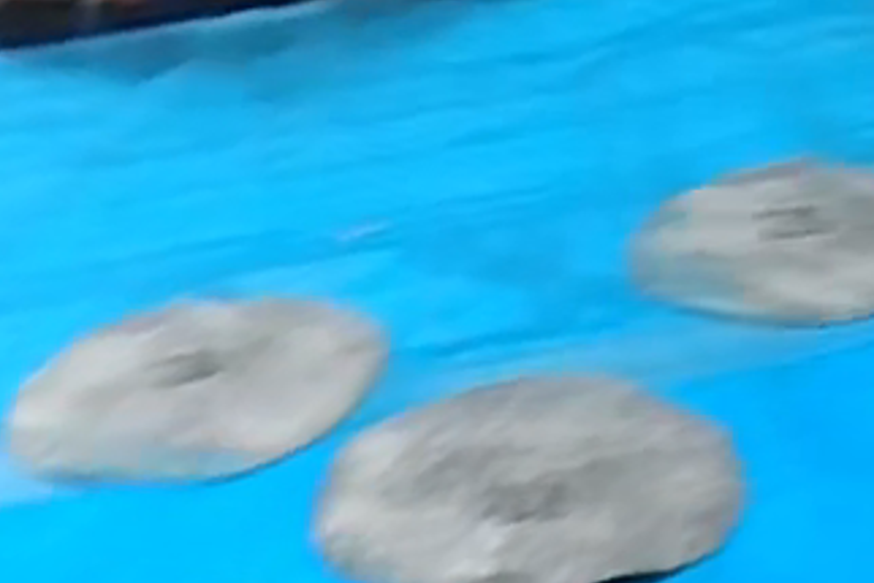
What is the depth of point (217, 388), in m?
0.719
